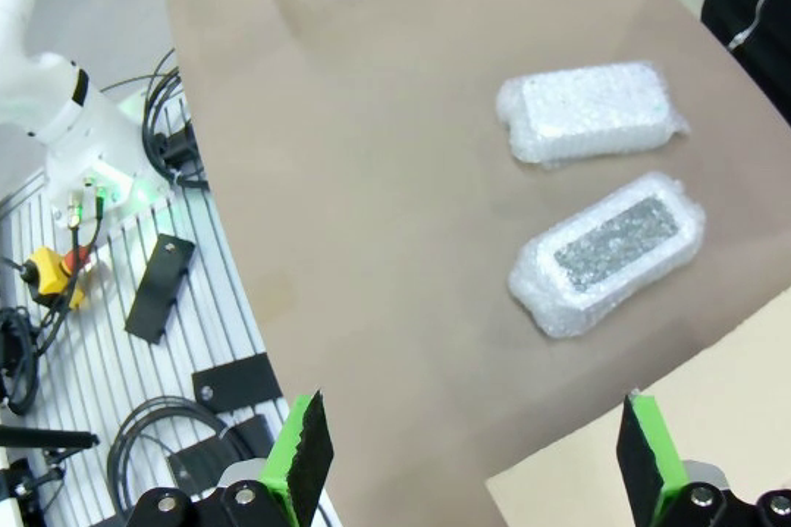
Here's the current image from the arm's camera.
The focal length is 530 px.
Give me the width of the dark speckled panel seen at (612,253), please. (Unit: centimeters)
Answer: To fit around the dark speckled panel seen at (612,253), the fingers should spread 4.0 centimeters.
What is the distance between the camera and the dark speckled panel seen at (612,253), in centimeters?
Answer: The camera is separated from the dark speckled panel seen at (612,253) by 42.1 centimeters.
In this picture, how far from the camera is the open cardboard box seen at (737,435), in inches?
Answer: The open cardboard box seen at (737,435) sits 12.0 inches from the camera.
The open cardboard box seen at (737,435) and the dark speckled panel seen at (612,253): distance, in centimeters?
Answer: From the open cardboard box seen at (737,435) to the dark speckled panel seen at (612,253) it is 17.8 centimeters.
